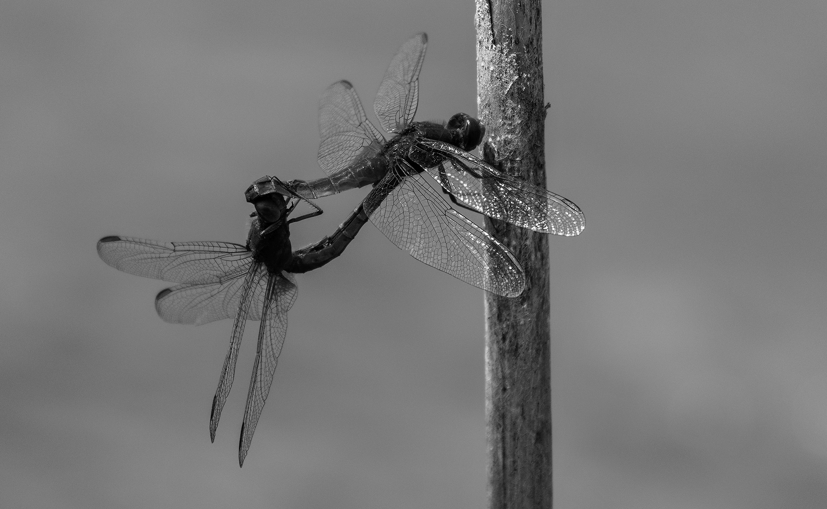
- The mating dragonfly pair near (385, 209): how wide? (Unit: centimetres) Just the number.
= 5.5
- Please estimate how far the dragonfly near (436, 162) lies from the mating dragonfly pair near (385, 209). (Unit: centimetres) Just the number.
= 1.0
